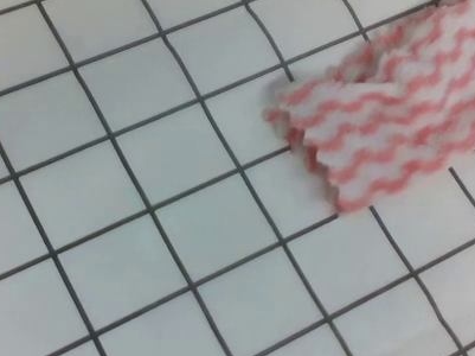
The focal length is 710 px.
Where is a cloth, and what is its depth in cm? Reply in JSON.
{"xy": [438, 83], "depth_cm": 36.6}
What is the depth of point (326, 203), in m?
0.34
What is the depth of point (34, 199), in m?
0.33
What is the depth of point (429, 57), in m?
0.37
